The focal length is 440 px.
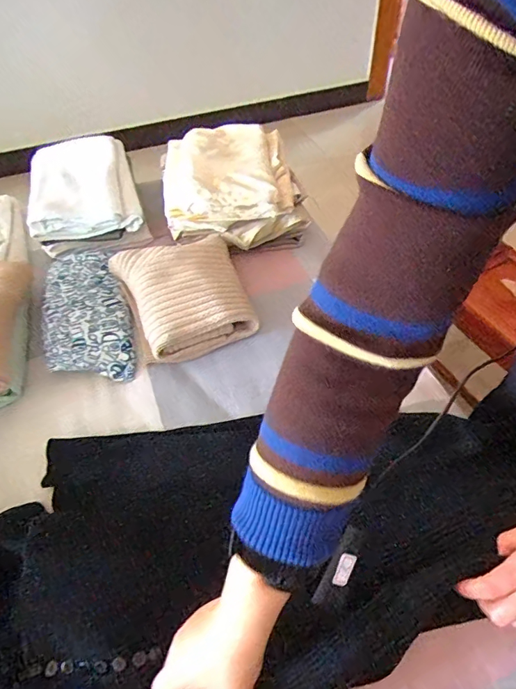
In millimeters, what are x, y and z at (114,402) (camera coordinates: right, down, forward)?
(-196, 79, 603)

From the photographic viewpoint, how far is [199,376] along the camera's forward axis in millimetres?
637

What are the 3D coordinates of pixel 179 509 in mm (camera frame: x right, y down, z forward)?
(-90, 188, 505)

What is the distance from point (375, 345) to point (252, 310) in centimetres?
39.3

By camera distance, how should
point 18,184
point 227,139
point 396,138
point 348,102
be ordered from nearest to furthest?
1. point 396,138
2. point 227,139
3. point 18,184
4. point 348,102

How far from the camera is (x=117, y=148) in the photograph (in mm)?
891

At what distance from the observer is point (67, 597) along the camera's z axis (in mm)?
449

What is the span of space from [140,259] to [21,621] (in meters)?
0.501

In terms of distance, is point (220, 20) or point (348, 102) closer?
point (220, 20)

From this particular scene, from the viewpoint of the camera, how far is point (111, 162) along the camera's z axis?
0.872m

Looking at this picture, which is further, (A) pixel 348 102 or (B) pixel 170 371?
(A) pixel 348 102

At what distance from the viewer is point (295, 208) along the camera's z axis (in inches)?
30.97

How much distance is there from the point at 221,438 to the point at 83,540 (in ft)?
0.617

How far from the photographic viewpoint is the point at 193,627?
0.367 meters

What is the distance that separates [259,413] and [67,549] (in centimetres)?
26.6

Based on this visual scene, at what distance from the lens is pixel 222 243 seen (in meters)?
0.765

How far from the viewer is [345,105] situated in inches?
86.39

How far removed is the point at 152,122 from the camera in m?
1.950

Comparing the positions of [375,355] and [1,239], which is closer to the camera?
[375,355]

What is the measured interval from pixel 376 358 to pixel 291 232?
564mm

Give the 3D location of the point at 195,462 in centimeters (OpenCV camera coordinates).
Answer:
(-7.6, 14.3, 53.6)

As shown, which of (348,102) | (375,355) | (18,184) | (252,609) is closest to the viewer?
(375,355)

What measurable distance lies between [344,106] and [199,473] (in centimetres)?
220.5
